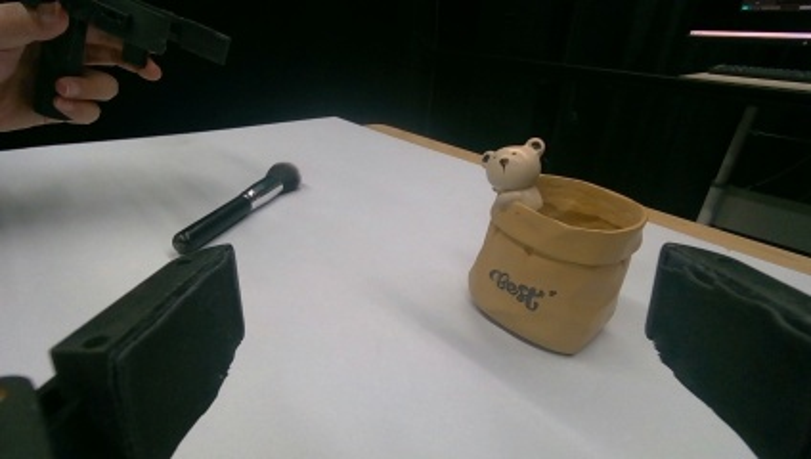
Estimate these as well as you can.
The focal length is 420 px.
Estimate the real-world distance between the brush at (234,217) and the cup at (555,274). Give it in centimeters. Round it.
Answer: approx 25 centimeters
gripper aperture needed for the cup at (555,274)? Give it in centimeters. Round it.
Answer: Approximately 7 centimeters.
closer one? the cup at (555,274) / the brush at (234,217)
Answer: The cup, by the look of it.
